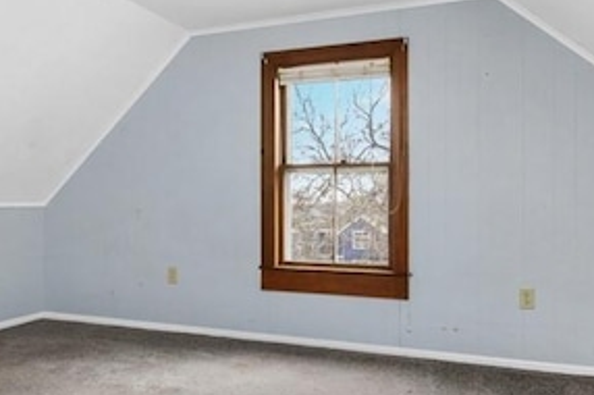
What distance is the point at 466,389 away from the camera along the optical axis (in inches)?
111

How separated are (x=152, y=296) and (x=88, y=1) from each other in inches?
78.6

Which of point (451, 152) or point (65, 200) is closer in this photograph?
point (451, 152)

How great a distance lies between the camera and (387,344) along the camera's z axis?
3475 millimetres

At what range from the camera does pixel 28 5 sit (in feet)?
9.62

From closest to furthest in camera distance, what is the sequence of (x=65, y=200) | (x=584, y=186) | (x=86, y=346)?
1. (x=584, y=186)
2. (x=86, y=346)
3. (x=65, y=200)

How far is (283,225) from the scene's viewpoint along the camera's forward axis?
12.6 ft

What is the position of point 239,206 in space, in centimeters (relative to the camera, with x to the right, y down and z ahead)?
(-38, 6, 386)

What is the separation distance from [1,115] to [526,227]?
10.2 feet

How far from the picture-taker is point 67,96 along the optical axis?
149 inches

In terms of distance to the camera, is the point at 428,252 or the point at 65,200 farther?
the point at 65,200

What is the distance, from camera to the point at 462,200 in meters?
3.33

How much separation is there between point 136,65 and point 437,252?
2318 mm

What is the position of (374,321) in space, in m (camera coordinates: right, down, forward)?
(0.47, 0.74, 3.50)

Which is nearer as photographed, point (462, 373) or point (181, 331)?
point (462, 373)

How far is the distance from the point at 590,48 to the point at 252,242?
2.23 metres

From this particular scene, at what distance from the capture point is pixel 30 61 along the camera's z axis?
328 centimetres

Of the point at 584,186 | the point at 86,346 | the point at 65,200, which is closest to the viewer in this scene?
the point at 584,186

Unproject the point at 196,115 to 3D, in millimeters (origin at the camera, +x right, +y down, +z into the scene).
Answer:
(-690, -559, 4006)

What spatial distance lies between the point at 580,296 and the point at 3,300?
3.76 metres

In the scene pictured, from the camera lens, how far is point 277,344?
3.68m

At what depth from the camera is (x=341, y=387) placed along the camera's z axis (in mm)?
2855

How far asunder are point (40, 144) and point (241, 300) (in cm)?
173
